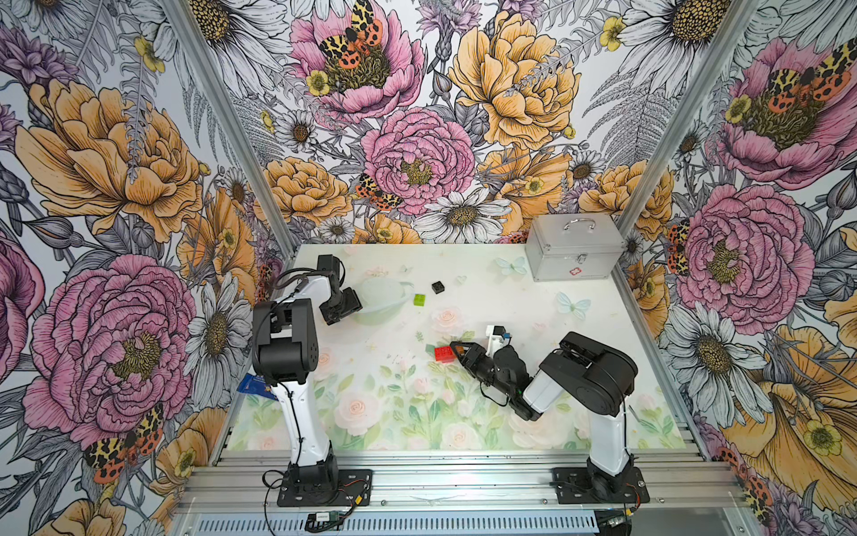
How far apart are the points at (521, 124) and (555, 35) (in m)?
0.21
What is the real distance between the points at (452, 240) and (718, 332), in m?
0.82
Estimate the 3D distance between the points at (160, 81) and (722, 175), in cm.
124.7
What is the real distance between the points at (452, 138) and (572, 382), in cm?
72.2
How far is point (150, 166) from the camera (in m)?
0.67
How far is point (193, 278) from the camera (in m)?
0.78
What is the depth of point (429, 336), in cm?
100.8
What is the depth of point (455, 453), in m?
0.82
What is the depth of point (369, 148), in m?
0.98
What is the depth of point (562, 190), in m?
1.09
